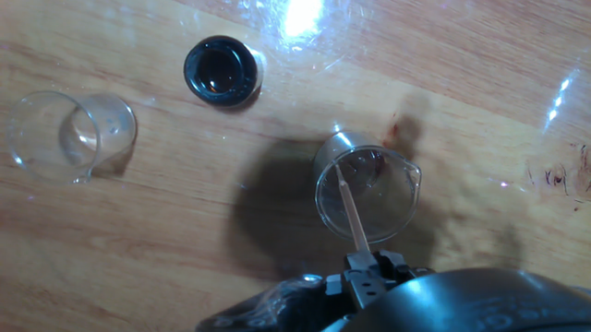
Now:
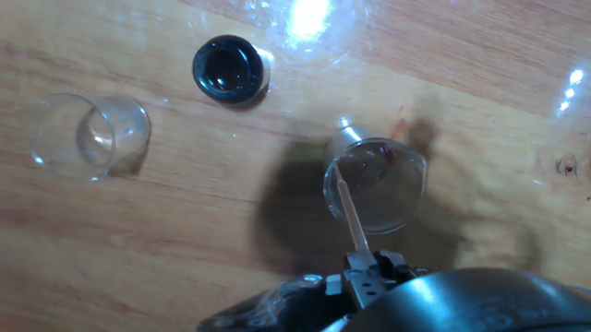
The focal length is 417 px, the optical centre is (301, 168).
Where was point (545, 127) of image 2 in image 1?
[536, 138]
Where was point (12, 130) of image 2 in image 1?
out of view
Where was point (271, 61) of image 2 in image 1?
[264, 63]
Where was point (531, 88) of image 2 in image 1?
[523, 99]
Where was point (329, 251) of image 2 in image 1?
[317, 257]
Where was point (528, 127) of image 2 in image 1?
[520, 137]
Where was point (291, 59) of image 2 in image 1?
[284, 61]
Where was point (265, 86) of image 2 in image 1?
[257, 88]
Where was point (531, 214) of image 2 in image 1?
[520, 224]
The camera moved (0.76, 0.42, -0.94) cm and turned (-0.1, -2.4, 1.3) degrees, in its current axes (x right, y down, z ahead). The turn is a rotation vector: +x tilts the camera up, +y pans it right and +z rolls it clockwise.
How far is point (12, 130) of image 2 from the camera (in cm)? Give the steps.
Match in image 1: out of view, so can't triangulate
Depth ≈ 44.5 cm
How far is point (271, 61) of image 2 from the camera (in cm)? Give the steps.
Match in image 1: (264, 63)
Lens distortion: small
With the camera's turn undone = (264, 63) rotated by (0.1, 2.4, -1.3) degrees = (279, 63)
Disparity in x = 279 - 271 = 8 px, too small to triangulate
Depth ≈ 41.5 cm
